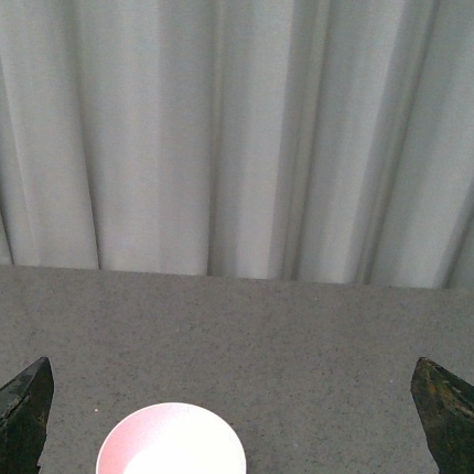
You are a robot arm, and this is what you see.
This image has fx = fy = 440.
The axial distance from the jaws to the bowl at pixel (171, 465) is nineteen centimetres.
In the end effector's frame, the bowl at pixel (171, 465)'s up/down displacement from the approach line is twenty-nine centimetres down.
Measured against the claw, the bowl at pixel (171, 465) lies left.
